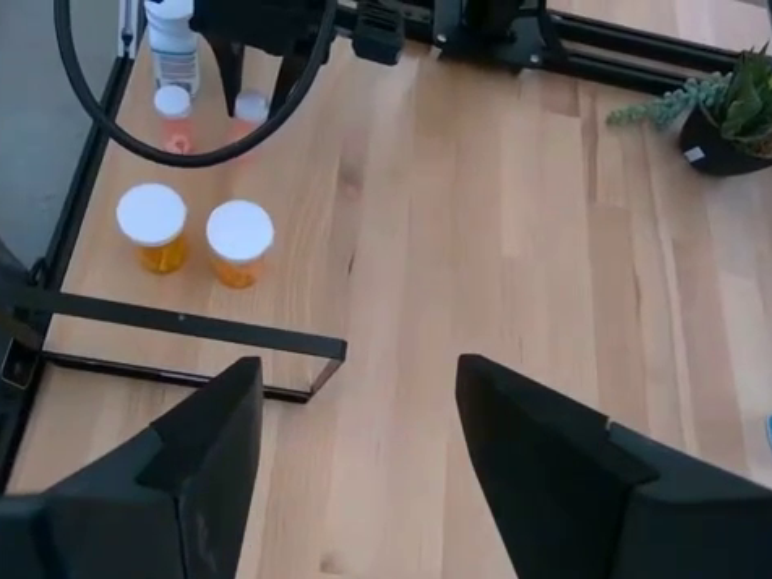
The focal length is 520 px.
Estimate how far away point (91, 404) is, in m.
0.409
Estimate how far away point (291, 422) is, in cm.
42.6
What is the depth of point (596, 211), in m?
0.545
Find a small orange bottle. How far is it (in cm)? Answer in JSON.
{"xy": [153, 210], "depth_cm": 35.2}
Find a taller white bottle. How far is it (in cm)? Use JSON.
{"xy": [171, 34], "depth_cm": 40.0}
